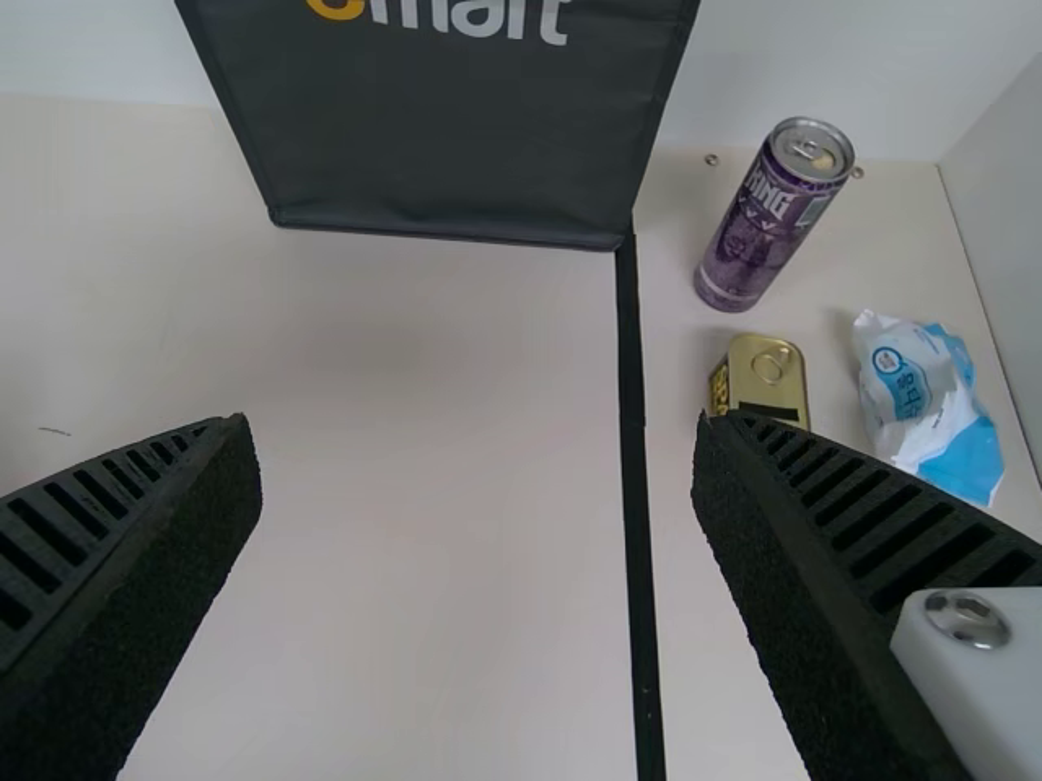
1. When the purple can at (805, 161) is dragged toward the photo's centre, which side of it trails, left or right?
right
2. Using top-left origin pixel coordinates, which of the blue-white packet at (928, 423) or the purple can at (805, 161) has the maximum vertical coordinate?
the blue-white packet
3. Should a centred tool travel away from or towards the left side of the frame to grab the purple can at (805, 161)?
away from
